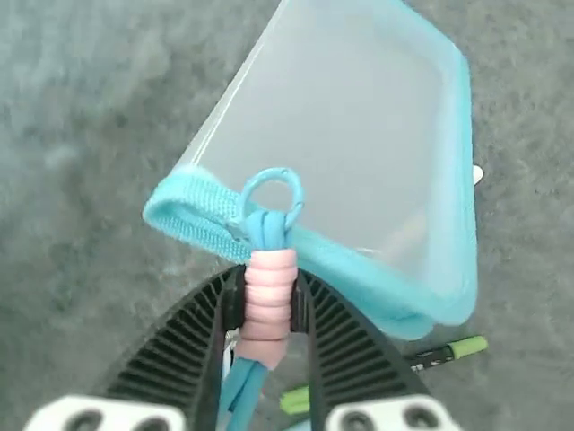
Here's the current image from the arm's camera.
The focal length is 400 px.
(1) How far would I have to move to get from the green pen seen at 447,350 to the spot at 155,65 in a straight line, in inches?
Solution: 10.1in
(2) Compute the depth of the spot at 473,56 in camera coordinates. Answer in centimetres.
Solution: 28.9cm
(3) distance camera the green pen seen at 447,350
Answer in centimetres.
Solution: 26.0cm
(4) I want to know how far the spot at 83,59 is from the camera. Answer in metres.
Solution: 0.241m
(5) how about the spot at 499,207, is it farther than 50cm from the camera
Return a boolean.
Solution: False
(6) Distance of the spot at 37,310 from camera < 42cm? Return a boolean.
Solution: True
